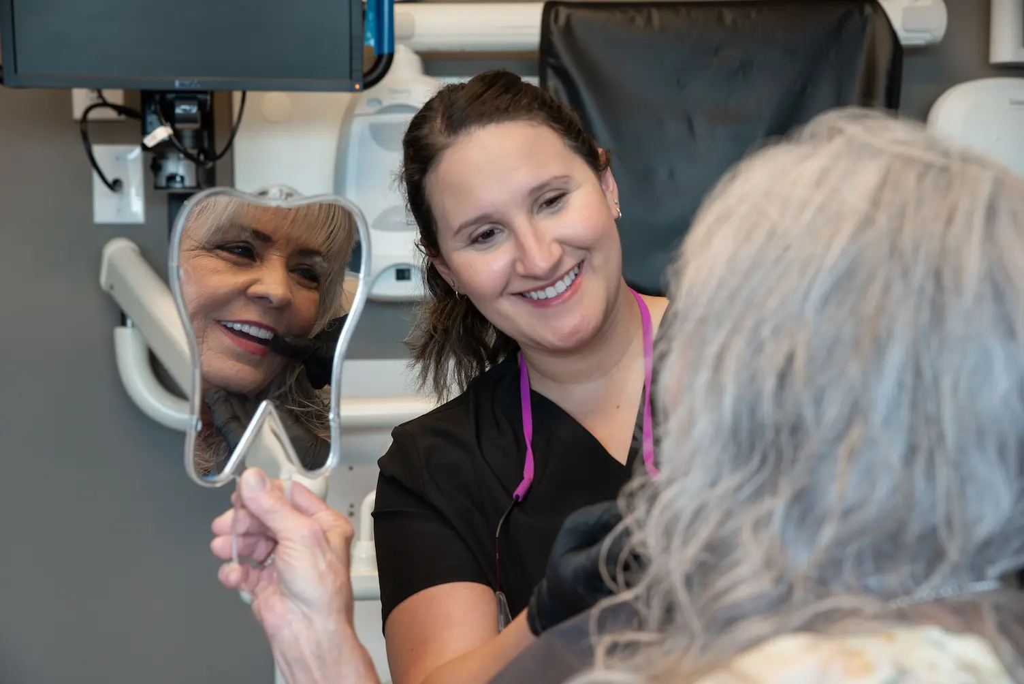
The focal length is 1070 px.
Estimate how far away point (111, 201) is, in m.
1.93
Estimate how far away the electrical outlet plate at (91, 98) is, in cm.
189.9
